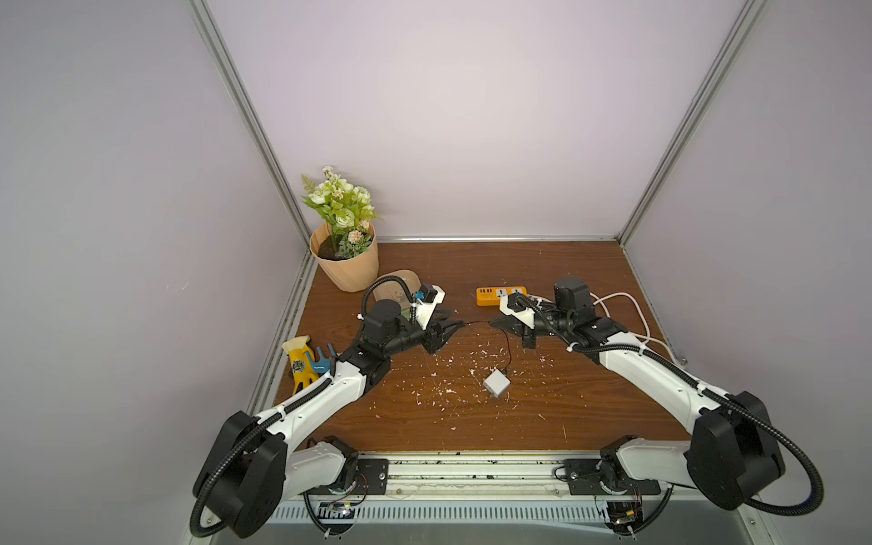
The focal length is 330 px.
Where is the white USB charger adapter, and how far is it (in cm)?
(497, 383), 86.6 cm
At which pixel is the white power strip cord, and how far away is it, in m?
(598, 301), 1.048 m
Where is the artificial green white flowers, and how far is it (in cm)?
(348, 211), 92.7 cm
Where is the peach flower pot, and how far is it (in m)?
(359, 274), 0.988 m
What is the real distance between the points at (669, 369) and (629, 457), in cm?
23.3
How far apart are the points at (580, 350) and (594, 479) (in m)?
0.352
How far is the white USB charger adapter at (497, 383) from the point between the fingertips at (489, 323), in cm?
20.2
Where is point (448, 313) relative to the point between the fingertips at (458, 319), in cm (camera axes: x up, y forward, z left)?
1.3, 0.3, 2.2
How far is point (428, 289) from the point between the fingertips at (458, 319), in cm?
14.2
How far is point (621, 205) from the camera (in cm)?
112.4
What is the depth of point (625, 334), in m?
0.584
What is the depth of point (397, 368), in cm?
91.7
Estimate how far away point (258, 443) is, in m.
0.456
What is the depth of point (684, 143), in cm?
93.0
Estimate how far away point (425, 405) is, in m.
0.854
